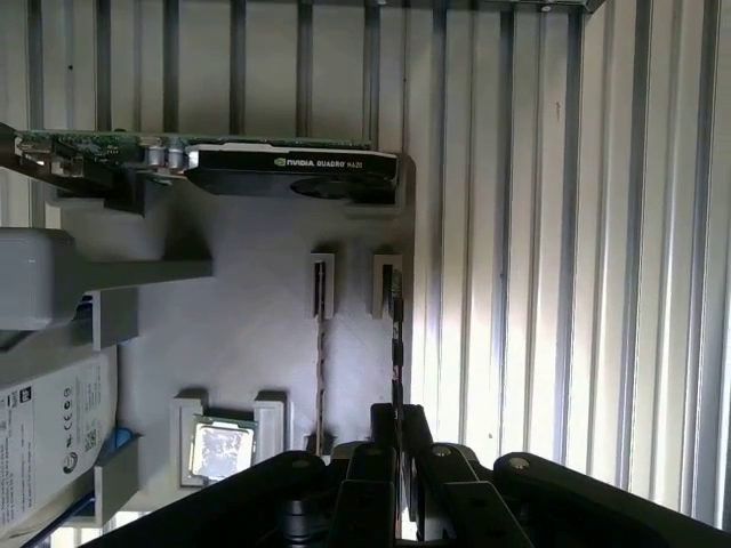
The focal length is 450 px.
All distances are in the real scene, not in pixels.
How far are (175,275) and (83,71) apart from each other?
5.84 inches

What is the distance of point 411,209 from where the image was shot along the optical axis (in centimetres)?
26.1

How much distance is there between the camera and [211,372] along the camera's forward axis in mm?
264

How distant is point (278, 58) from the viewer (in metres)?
0.259

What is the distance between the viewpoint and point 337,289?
0.261m

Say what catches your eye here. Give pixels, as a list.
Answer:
- ram (396, 336)

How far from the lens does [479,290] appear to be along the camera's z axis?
26.8 cm

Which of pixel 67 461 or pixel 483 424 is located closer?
pixel 67 461

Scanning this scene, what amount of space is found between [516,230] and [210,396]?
20.5cm

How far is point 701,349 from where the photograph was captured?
0.273 metres

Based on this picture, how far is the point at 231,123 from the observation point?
261mm

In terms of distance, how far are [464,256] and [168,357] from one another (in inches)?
7.22

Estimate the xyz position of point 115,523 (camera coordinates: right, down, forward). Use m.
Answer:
(-0.153, 0.150, 0.273)

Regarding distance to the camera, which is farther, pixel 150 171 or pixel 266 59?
pixel 266 59

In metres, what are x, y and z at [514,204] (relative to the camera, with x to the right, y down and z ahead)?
(0.087, -0.043, 0.265)

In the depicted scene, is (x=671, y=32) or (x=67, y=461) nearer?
(x=67, y=461)

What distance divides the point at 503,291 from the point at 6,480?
0.256 m

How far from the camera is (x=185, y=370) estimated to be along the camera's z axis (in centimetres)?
26.4
